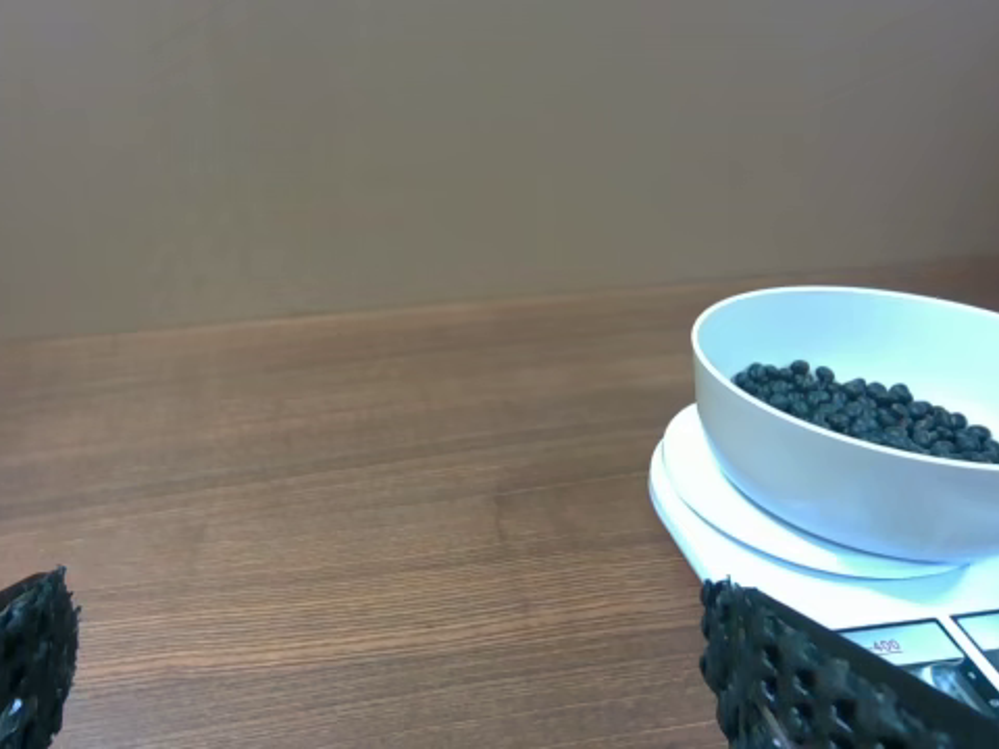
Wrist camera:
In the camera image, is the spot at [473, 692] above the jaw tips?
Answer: no
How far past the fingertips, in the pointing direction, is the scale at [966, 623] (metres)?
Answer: 0.127 m
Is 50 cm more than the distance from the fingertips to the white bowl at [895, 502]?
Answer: yes
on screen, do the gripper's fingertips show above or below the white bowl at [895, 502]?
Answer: below
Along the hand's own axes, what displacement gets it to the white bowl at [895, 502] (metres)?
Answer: right 0.181 m, down 0.078 m, forward 0.130 m
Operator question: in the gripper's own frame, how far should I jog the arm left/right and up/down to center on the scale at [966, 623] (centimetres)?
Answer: right 22.5 cm, down 13.4 cm
